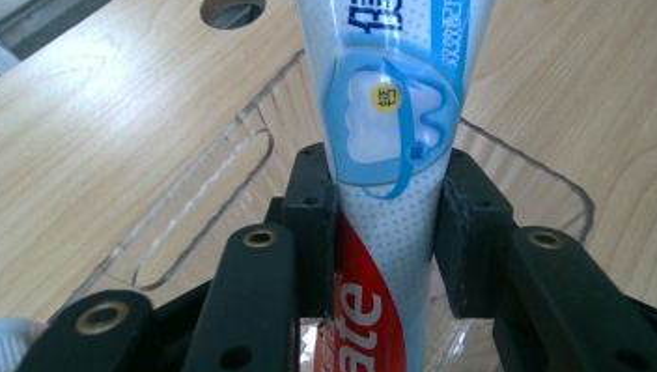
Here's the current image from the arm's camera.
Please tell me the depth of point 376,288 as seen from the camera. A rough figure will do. 86 millimetres
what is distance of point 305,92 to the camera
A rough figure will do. 259 millimetres
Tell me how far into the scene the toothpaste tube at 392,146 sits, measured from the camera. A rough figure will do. 80 millimetres
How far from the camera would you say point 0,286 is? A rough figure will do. 219 millimetres
